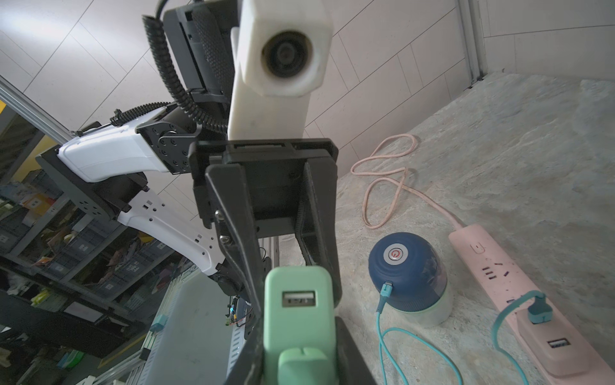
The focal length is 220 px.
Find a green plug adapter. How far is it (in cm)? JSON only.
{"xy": [299, 317], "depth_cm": 7.4}
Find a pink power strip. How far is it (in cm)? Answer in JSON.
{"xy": [503, 279], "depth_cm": 26.4}
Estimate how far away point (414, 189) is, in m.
0.468
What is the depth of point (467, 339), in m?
0.271
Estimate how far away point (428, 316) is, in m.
0.275
